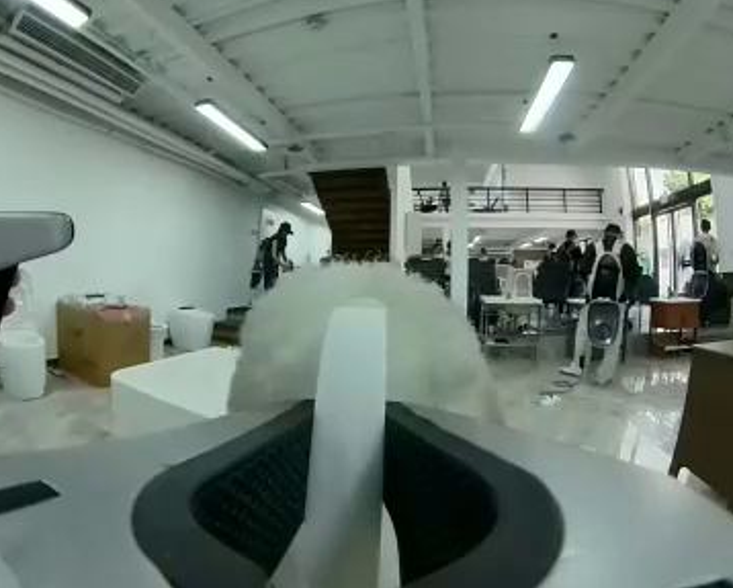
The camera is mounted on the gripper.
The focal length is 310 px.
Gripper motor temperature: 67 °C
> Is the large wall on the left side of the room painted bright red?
No, the wall is white.
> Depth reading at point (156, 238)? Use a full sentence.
From the lens, point (156, 238) is about 3.3 m away.
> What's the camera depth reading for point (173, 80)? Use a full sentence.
From the lens, point (173, 80) is about 2.2 m away.
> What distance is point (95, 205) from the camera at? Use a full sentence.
In camera coordinates, point (95, 205) has a depth of 2.5 m.
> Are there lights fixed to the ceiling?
Yes, there are.
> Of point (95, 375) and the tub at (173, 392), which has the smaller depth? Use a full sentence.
Weighing point (95, 375) against the tub at (173, 392) for camera distance, the nearer is the tub at (173, 392).
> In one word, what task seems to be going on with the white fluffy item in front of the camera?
Handling
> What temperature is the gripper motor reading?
67 °C
